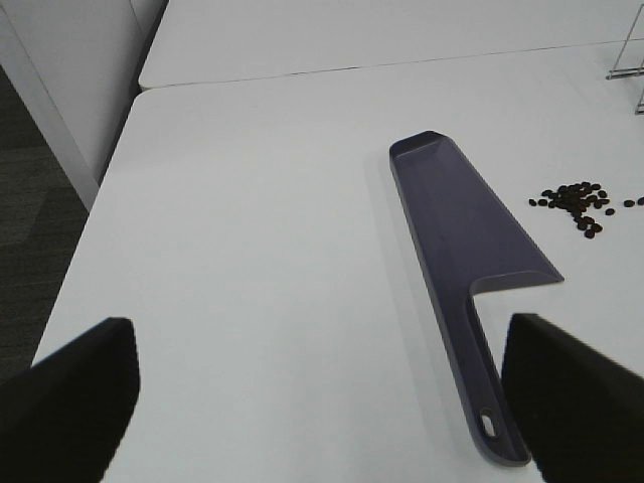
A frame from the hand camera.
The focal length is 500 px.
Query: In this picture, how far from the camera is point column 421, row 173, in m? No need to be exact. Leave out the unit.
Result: 0.55
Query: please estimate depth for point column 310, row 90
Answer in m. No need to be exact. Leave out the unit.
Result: 0.69
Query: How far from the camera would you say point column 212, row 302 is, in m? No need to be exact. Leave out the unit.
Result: 0.46
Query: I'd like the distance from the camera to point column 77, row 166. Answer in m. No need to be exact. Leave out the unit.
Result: 0.57
